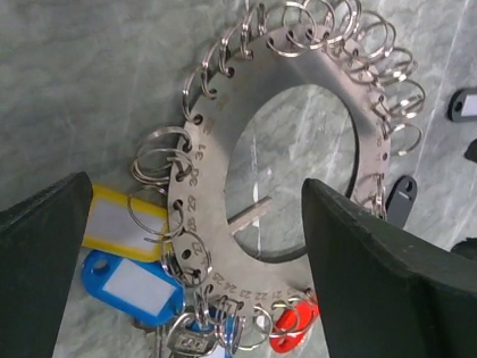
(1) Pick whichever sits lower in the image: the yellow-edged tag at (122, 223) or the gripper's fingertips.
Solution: the yellow-edged tag at (122, 223)
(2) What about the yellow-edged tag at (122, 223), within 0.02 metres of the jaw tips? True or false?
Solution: false
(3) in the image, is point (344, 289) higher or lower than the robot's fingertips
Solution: lower
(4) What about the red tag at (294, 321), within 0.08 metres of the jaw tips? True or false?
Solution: false
